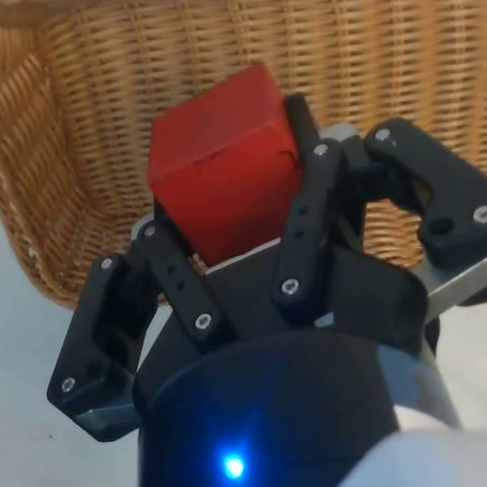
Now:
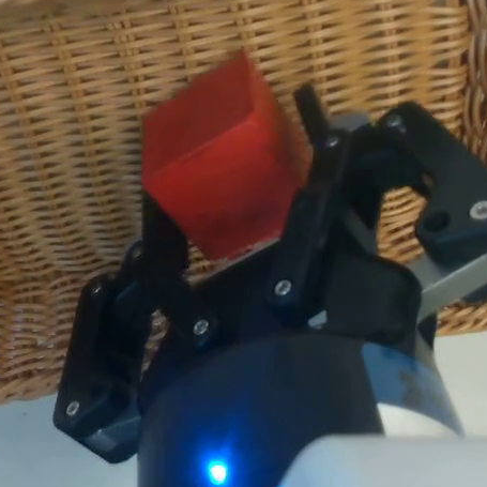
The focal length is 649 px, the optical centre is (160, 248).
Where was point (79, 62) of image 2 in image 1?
[201, 35]
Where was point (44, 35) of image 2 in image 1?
[176, 11]
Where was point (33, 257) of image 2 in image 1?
[136, 196]
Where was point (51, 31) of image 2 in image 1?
[182, 8]
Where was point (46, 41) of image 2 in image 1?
[177, 15]
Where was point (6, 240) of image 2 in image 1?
[118, 179]
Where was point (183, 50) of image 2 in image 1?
[286, 32]
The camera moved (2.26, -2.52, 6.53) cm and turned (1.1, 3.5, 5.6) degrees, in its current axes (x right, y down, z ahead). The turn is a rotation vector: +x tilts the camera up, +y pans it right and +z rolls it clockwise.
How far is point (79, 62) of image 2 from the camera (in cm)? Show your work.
Match in image 1: (201, 35)
Lens distortion: small
Corrected for the turn = (201, 35) rotated by (-1.1, -3.5, -5.6) degrees = (141, 48)
Disparity in x = 141 − 79 = 62 px
Pixels from centre = 141 − 160 = -19 px
Depth = (focal length × move right − pixels from centre × move ahead) / disparity = (649 × 2.26 − (-19) × 6.53) / 62 = (1466.74 − (-124.07)) / 62 = 1590.81 / 62 = 25.7 cm
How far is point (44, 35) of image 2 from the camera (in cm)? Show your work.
Match in image 1: (176, 11)
Lens distortion: small
Corrected for the turn = (176, 11) rotated by (-1.1, -3.5, -5.6) degrees = (114, 26)
Disparity in x = 114 − 44 = 70 px
Pixels from centre = 114 − 160 = -46 px
Depth = (focal length × move right − pixels from centre × move ahead) / disparity = (649 × 2.26 − (-46) × 6.53) / 70 = (1466.74 − (-300.38)) / 70 = 1767.12 / 70 = 25.2 cm
